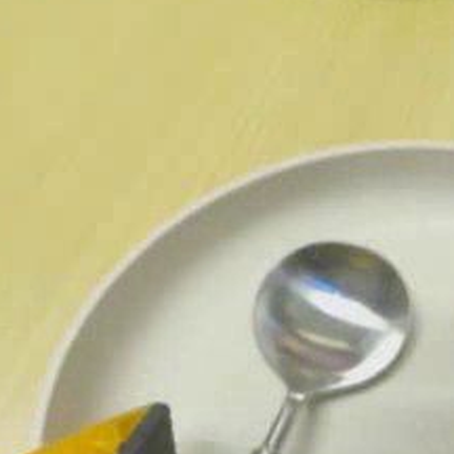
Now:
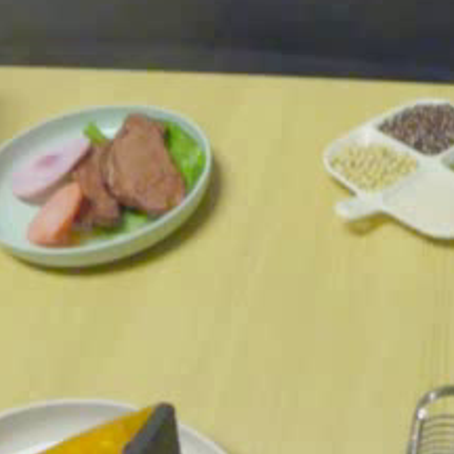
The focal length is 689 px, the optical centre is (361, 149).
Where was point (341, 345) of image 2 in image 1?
out of view
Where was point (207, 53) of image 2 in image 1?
out of view
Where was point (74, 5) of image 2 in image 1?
out of view
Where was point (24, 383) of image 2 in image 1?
[281, 121]
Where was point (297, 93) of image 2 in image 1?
out of view
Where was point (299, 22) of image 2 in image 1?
out of view
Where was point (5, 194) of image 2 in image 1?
out of view
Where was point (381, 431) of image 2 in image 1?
out of view
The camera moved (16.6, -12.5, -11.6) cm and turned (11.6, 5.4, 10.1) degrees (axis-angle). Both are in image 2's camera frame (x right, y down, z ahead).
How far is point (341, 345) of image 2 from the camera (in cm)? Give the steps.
In image 1: out of view, so can't triangulate
Estimated depth ≈ 42.5 cm
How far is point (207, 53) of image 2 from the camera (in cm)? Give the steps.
In image 1: out of view, so can't triangulate
Estimated depth ≈ 84.8 cm
